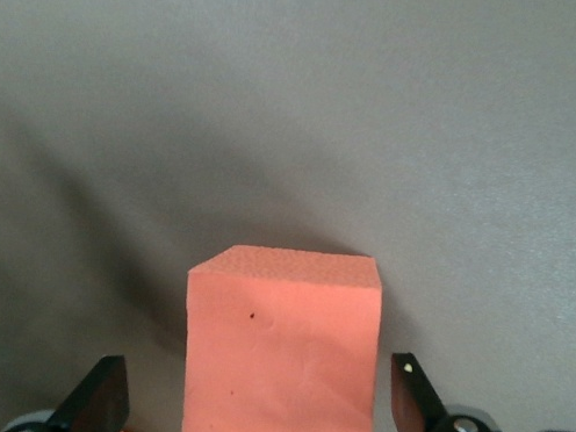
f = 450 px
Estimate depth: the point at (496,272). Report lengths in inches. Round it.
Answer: 7 in
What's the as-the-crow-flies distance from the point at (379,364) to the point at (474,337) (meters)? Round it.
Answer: 0.04 m
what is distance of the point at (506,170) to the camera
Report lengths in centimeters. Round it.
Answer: 18 cm
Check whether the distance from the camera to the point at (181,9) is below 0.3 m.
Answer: yes
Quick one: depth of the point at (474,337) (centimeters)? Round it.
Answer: 18 cm
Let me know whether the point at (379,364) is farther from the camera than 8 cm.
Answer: yes
